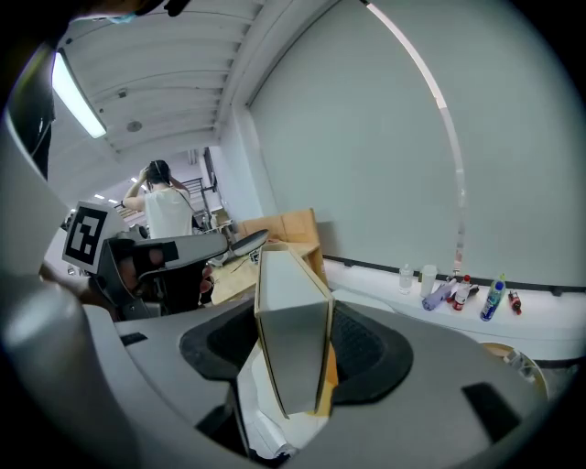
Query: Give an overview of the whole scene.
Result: A wide fisheye view shows a gripper in an indoor room with a large plain grey-green surface on the right and a white ceiling on the left. Several small bottles and containers stand along a white ledge, and brown cardboard sits near the middle. A dark-haired person in a white sleeveless top stands in the background.
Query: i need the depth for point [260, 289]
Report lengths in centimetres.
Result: That's 9.6 cm.
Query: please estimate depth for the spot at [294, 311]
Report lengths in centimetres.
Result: It's roughly 7.9 cm from the lens.
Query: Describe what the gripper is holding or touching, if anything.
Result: The gripper is holding a pale, box-like object with tan edges between its black fingertips.
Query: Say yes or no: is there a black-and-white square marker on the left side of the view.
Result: Yes, a black-and-white square marker is on the left side.
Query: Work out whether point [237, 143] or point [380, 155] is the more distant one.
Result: Point [237, 143], it's more distant.
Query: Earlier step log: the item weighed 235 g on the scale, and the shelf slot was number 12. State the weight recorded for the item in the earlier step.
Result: The item's recorded weight was 235 g.
